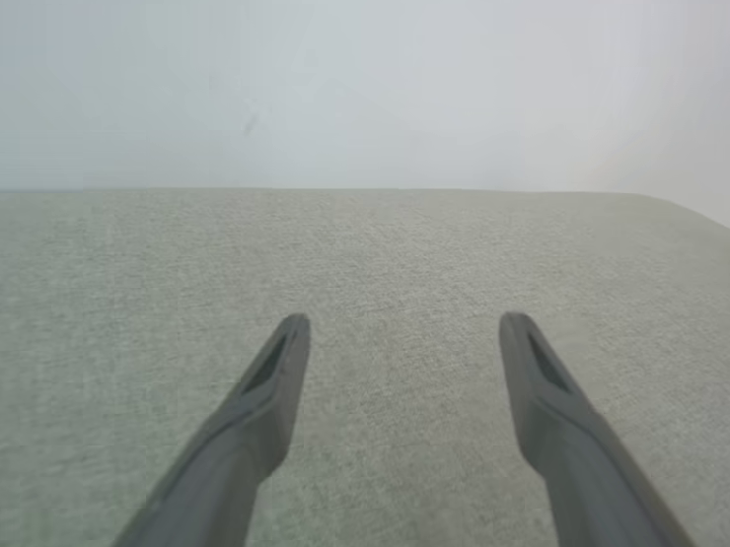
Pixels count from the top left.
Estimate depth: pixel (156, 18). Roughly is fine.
Measured from the camera, pixel (156, 18) is 39 cm away.
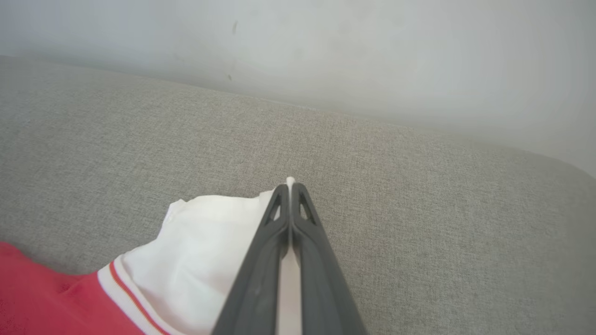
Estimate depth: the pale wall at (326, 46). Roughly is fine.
Measured from the camera, the pale wall at (326, 46) is 30 cm away.
